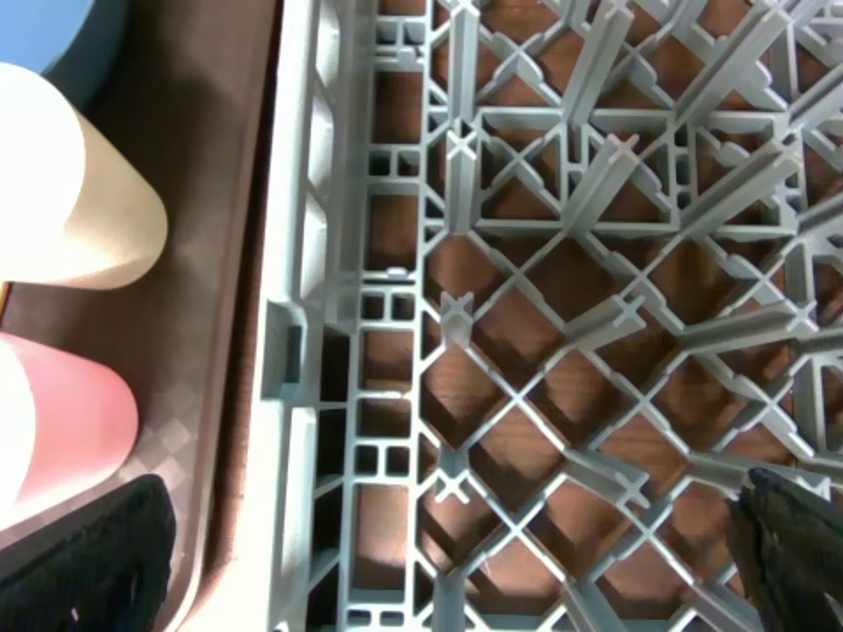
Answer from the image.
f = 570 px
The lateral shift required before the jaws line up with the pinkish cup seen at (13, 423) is 134 millimetres left.
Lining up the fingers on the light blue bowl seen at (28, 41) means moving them 213 millimetres left and 78 millimetres up.
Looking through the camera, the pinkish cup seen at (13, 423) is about 176 millimetres away.
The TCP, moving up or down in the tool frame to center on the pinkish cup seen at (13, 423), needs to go 33 millimetres down.
